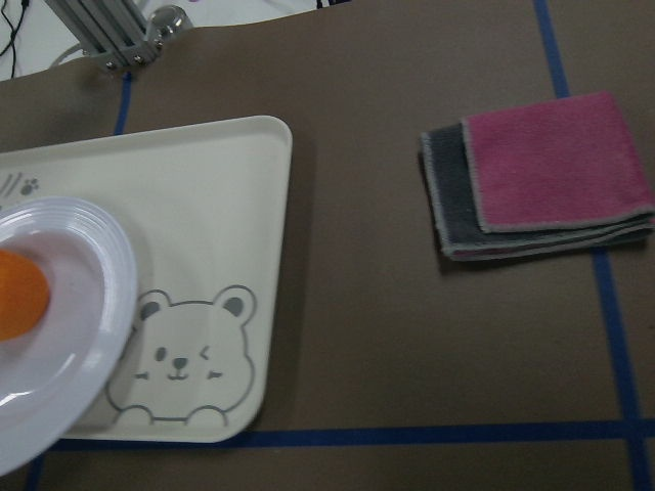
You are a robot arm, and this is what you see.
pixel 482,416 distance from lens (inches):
11.2
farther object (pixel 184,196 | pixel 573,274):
pixel 184,196
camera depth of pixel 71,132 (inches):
16.9
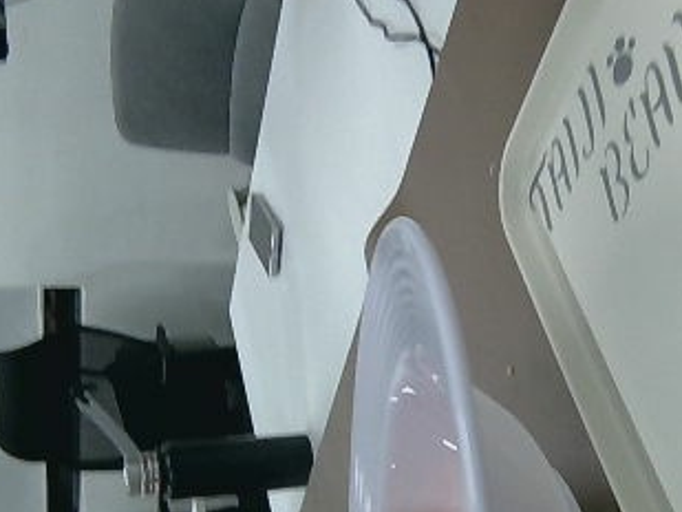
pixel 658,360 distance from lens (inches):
15.6
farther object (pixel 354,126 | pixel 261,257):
pixel 261,257
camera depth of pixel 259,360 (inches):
60.6
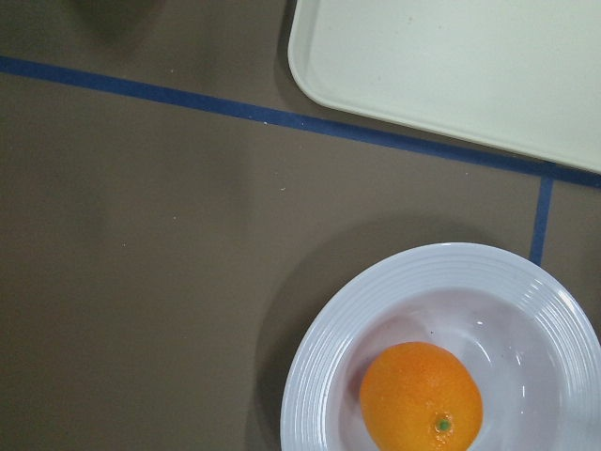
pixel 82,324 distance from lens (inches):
11.0
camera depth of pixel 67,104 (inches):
10.9
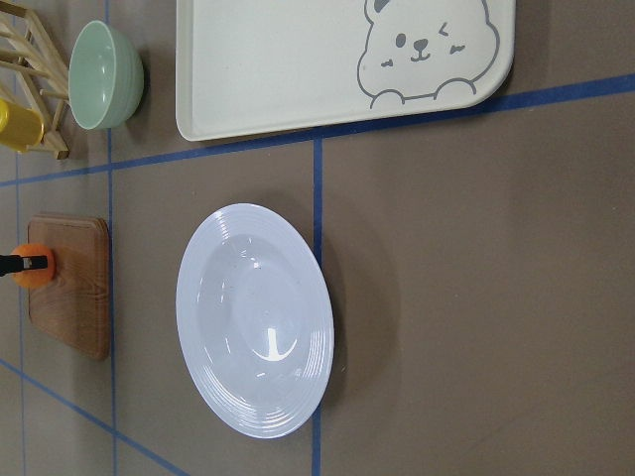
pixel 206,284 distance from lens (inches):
19.4
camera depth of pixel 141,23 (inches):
23.9
